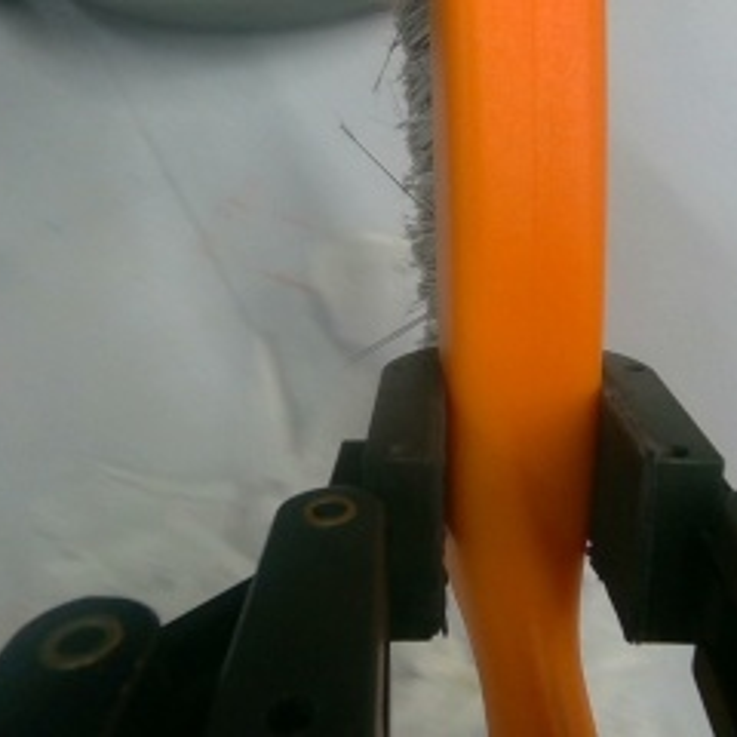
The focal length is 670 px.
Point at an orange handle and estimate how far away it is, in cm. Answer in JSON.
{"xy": [514, 47], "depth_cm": 8.2}
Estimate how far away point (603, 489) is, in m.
0.09
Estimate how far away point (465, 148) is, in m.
0.08
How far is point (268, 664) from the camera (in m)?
0.05
